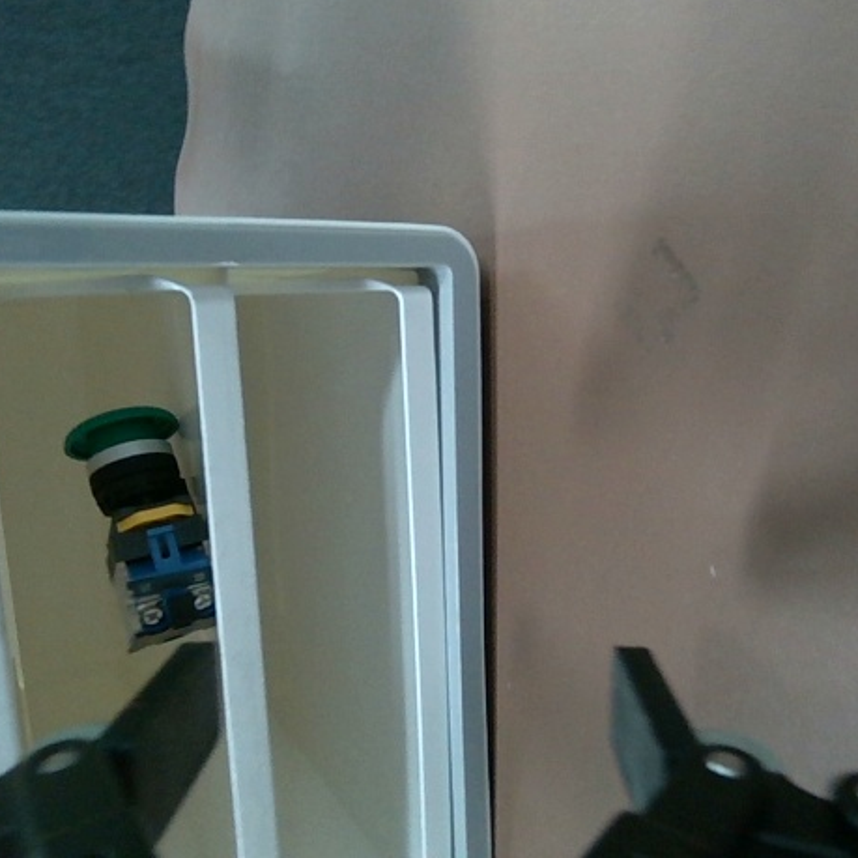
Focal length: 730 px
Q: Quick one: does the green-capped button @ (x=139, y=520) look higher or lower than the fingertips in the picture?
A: Higher.
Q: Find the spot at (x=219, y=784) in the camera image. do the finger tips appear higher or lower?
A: Higher.
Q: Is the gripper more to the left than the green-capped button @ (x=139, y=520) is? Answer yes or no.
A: No.
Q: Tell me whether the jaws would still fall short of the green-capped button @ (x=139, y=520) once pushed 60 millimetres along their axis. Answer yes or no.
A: Yes.
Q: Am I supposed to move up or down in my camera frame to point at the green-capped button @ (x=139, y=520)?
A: Up.
